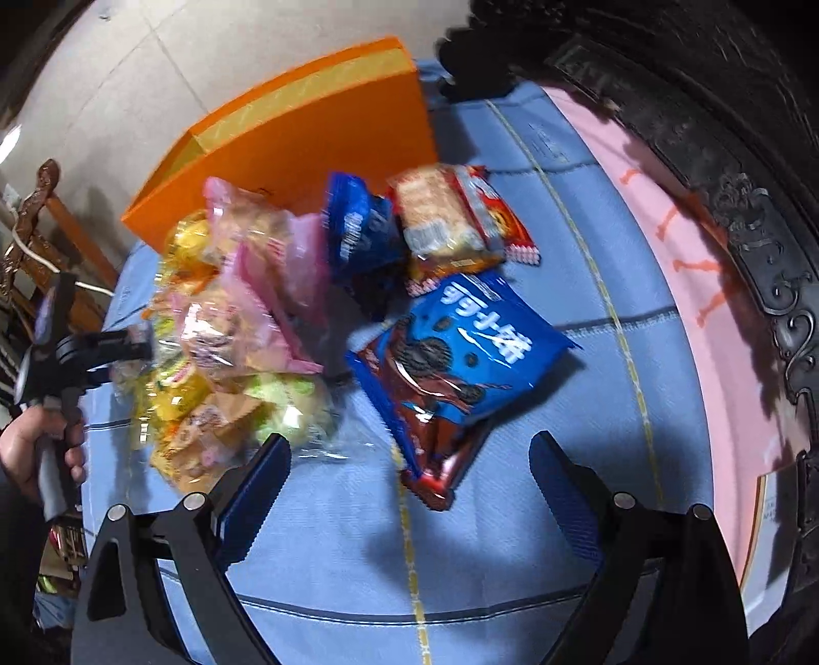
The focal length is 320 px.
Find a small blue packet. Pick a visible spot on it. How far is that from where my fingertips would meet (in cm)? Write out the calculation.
Where the fingertips would meet: pixel (414, 434), depth ≈ 12.9 cm
Small blue packet: pixel (470, 347), depth ≈ 15.5 cm
Ahead = object depth − fingertip depth = 15.5 − 12.9 = 2.6 cm
Right of the fingertips ≈ 2.8 cm
Down from the fingertips ≈ -3.7 cm
Distance = √(ahead² + right² + down²) = √(2.6² + 2.8² + (-3.7)²) = 5.3 cm
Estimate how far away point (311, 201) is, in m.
0.264
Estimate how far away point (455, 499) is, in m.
0.163
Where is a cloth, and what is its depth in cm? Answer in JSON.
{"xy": [351, 573], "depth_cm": 15.5}
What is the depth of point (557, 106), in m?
0.278
